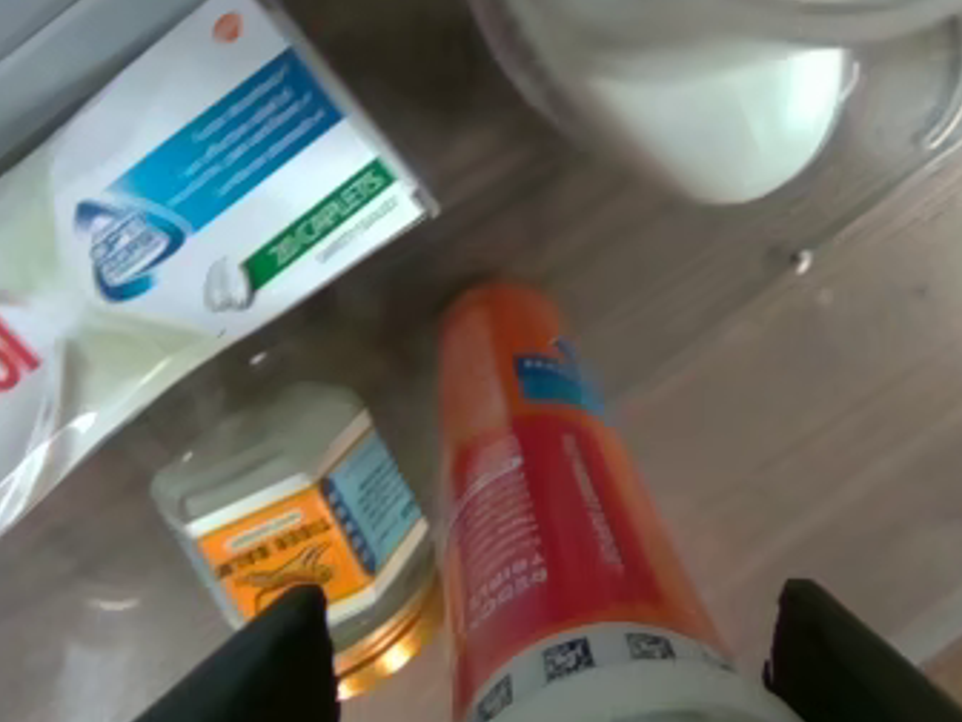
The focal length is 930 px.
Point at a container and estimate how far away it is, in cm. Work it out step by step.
Position in the image: (287, 502)
Edges: (215, 601), (405, 484)
Span in the image = √((405 − 215)² + (601 − 484)²) = 223 px
True span ≈ 4.0 cm
Depth = focal length × true span / span in the image = 930 × 4.0 / 223 = 16.7 cm
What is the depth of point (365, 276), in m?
0.20
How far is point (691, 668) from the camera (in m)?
0.07
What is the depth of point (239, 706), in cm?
6.9
